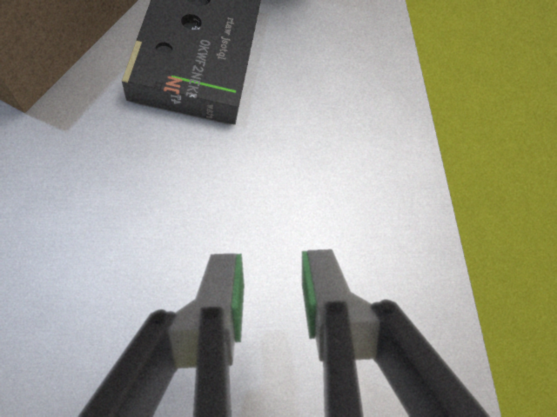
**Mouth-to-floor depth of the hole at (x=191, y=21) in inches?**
about 0.3in

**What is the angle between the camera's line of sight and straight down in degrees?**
about 25 deg

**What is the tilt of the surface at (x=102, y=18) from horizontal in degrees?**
about 90 deg

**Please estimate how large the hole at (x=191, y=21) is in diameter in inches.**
about 0.5in

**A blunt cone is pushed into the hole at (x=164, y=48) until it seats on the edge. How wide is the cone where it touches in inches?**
about 0.4in

